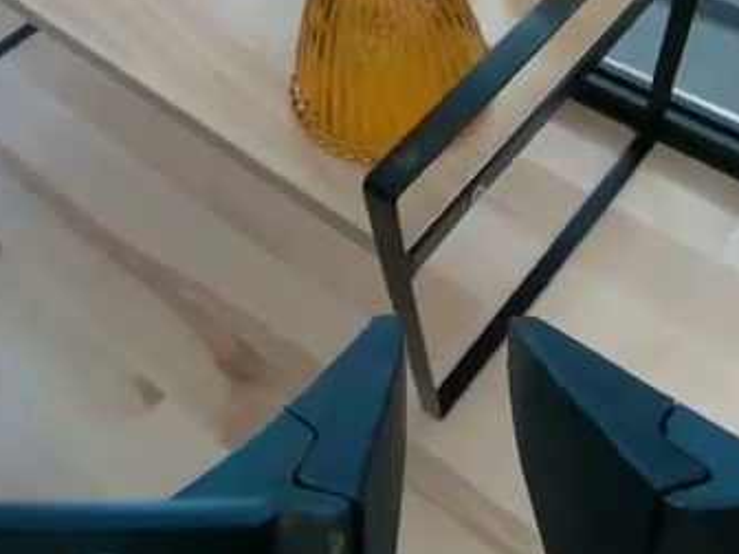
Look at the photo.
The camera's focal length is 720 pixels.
[INFO] point x=80, y=462 camera distance: 34.6 cm
[INFO] true distance point x=374, y=286 to point x=124, y=486: 15.0 cm
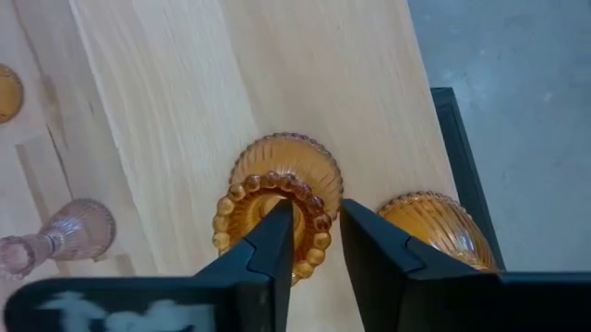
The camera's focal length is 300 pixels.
[INFO] point x=66, y=241 camera distance: 30.5 cm
[INFO] true distance point x=191, y=267 to point x=66, y=241: 20.4 cm
